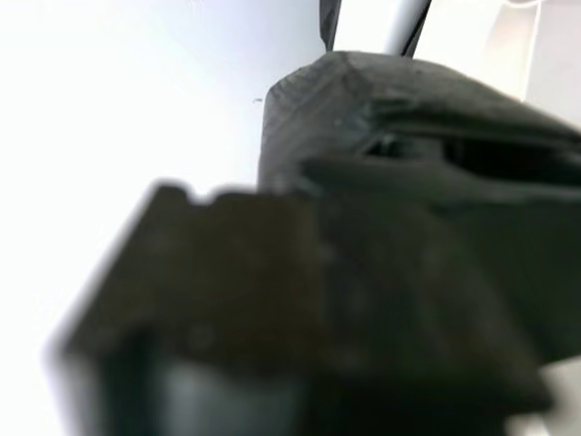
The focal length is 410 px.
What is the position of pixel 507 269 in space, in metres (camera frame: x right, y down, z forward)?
(0.031, 0.007, 0.058)

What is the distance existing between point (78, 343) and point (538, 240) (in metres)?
0.07

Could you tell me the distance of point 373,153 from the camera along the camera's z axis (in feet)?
0.25

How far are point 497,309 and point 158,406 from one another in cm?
4.5

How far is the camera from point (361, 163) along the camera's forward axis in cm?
6.8

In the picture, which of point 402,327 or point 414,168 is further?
point 414,168

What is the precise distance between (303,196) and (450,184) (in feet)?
0.07

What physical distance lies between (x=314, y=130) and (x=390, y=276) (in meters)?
0.06

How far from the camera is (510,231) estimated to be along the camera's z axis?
58 millimetres

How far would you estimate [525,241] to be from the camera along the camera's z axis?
0.06 metres

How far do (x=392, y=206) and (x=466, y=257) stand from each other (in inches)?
0.48

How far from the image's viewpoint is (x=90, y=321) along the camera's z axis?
53mm

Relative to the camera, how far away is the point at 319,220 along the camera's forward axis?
0.199 ft

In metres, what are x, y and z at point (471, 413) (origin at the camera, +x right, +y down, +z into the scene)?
(0.023, 0.025, 0.052)

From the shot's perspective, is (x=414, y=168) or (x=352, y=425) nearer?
(x=352, y=425)

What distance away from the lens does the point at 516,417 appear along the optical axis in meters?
0.07

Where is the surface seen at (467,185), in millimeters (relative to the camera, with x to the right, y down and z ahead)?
(28, -5, 64)

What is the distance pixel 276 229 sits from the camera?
0.199ft

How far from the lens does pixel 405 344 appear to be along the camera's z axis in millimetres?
45
